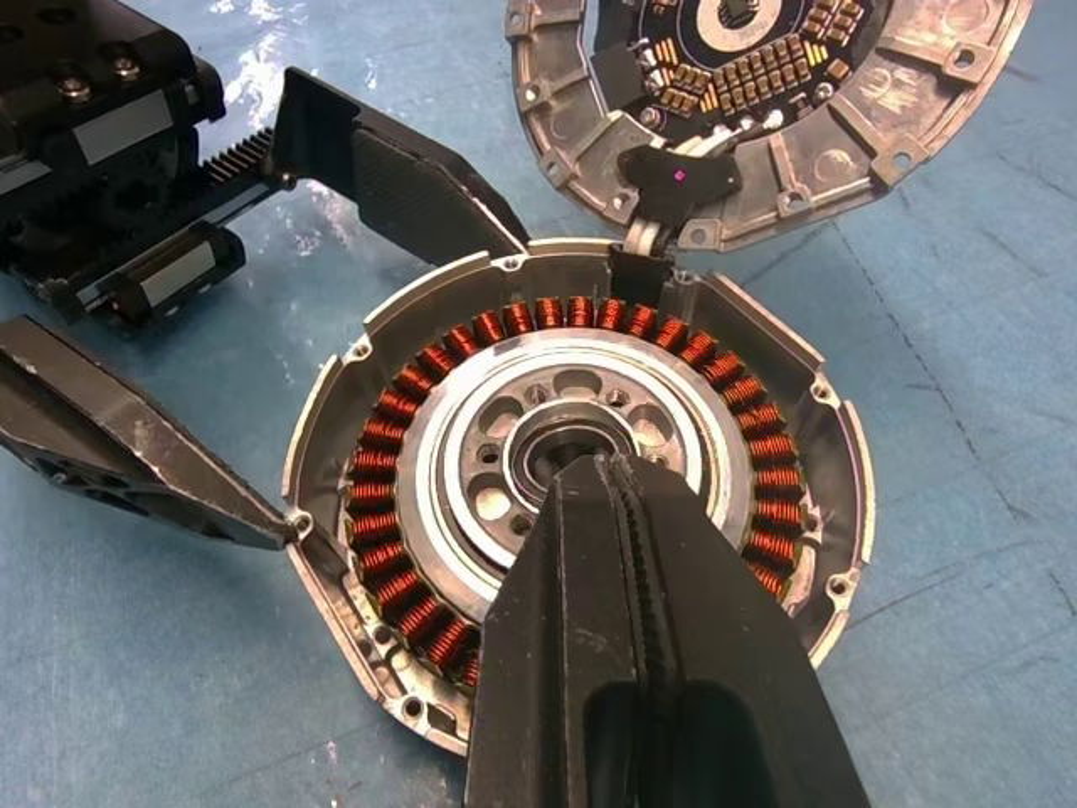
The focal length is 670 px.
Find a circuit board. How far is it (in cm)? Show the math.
Location: (719, 59)
Edge pixels: (641, 70), (852, 70)
Apparent size = 852 - 641 = 211 px
Physical size: about 3.7 cm
Depth = focal length * physical size / apparent size = 670 * 3.7 / 211 = 11.7 cm
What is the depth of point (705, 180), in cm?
12.1
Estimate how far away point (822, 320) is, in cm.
16.3
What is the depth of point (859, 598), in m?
0.13
